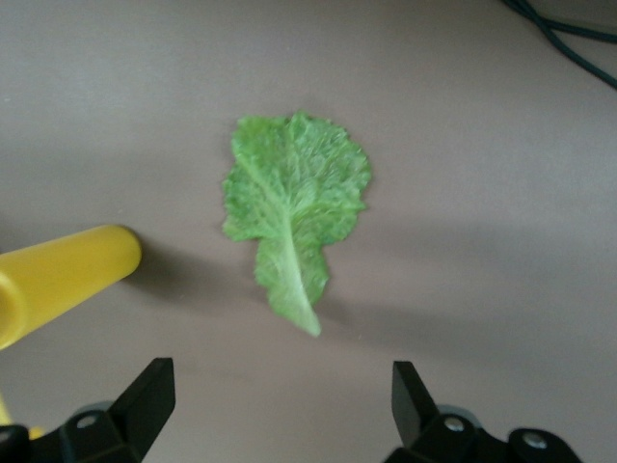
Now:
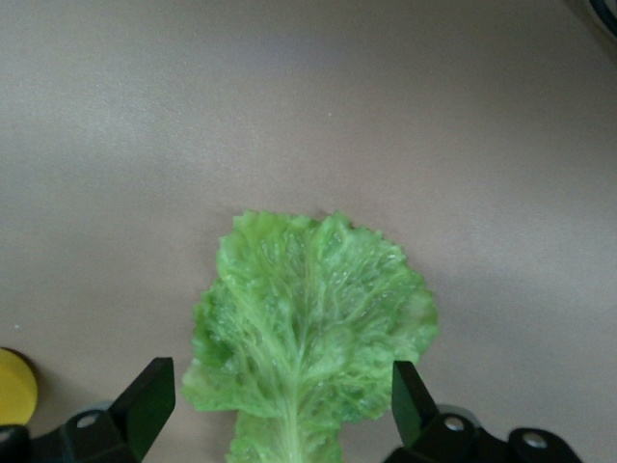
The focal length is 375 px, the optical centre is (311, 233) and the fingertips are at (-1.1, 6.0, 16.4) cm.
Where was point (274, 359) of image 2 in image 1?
[274, 204]
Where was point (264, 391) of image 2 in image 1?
[271, 224]
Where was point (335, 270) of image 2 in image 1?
[303, 146]
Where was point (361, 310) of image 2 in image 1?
[323, 170]
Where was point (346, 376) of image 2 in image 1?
[319, 213]
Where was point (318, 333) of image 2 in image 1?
[298, 186]
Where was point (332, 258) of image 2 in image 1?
[300, 139]
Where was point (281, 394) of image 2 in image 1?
[281, 225]
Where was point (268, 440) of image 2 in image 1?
[278, 251]
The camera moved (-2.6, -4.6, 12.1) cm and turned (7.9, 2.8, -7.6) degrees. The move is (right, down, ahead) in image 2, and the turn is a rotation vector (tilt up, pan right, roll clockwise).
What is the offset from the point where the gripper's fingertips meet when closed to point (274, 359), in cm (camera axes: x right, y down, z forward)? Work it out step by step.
In image 1: (274, 204)
Lens distortion: small
With the camera's turn undone = (274, 204) rotated by (-7.9, -2.8, 7.6) degrees = (256, 250)
Shift in y = 250 - 359 = -109 px
Pixels from centre = 250 - 233 = 17 px
Depth = (focal length · move down - pixels from centre · move ahead) / shift = (375 · (-4.6) - 17 · 12.1) / (-109) = (-1725 - 205.7) / (-109) = -1930.7 / (-109) = 17.7 cm
Right of the camera = (x - centre x) · depth / focal length = (274 - 311) · 17.7 / 375 = -1.7 cm
Down from the camera = (y - centre y) · depth / focal length = (359 - 233) · 17.7 / 375 = 5.9 cm
From the fingertips = (right, down, depth) - fingertips = (-1.7, 5.9, 17.7) - (-1.1, 6.0, 16.4) = (-0.6, -0.1, 1.3) cm
Would closing now pinch that exact spot? maybe
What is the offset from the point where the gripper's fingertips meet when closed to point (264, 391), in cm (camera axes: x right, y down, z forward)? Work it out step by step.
In image 1: (271, 224)
Lens distortion: small
With the camera's turn undone = (271, 224) rotated by (-7.9, -2.8, 7.6) degrees = (250, 269)
Shift in y = 269 - 391 = -122 px
Pixels from centre = 269 - 233 = 36 px
Depth = (focal length · move down - pixels from centre · move ahead) / shift = (375 · (-4.6) - 36 · 12.1) / (-122) = (-1725 - 435.6) / (-122) = -2160.6 / (-122) = 17.7 cm
Right of the camera = (x - centre x) · depth / focal length = (264 - 311) · 17.7 / 375 = -2.2 cm
Down from the camera = (y - centre y) · depth / focal length = (391 - 233) · 17.7 / 375 = 7.5 cm
From the fingertips = (right, down, depth) - fingertips = (-2.2, 7.5, 17.7) - (-1.1, 6.0, 16.4) = (-1.1, 1.5, 1.3) cm
Would closing now pinch that exact spot? maybe
